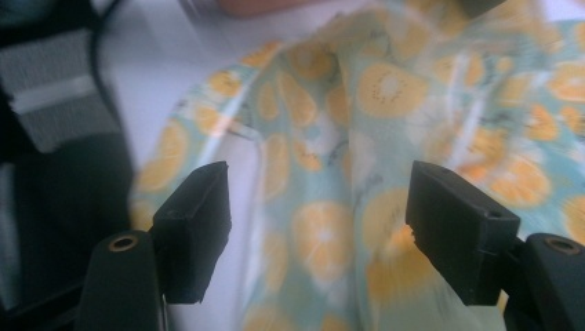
Query: Estimate the distance between the camera and the spot at 26,208. A rough figure will do.
Result: It's roughly 11 inches from the lens.
Query: Guess how far the spot at 360,88 is from the lens. A rough figure will do.
Result: I'd estimate 9 inches.
Query: What is the depth value of the spot at 558,79? A rough figure will do.
Result: Close to 10 inches.
Query: Estimate the distance between the camera and the spot at 567,94. A rough figure will do.
Result: I'd estimate 10 inches.
